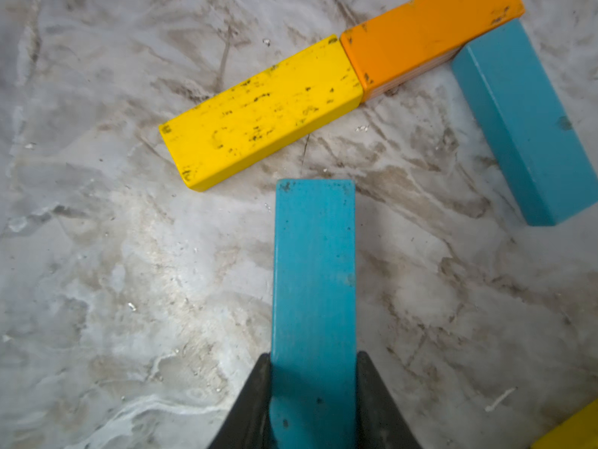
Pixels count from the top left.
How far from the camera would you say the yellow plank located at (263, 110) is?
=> Roughly 11 cm.
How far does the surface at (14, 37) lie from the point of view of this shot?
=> I'd estimate 13 cm.
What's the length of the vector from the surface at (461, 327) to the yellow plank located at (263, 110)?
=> Looks like 14 cm.
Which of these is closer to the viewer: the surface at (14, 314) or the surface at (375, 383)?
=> The surface at (375, 383) sits closer.
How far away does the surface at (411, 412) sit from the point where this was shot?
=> About 12 cm from the camera.
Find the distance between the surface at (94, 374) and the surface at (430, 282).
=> Approximately 17 cm.
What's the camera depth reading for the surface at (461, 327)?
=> Depth: 12 cm.
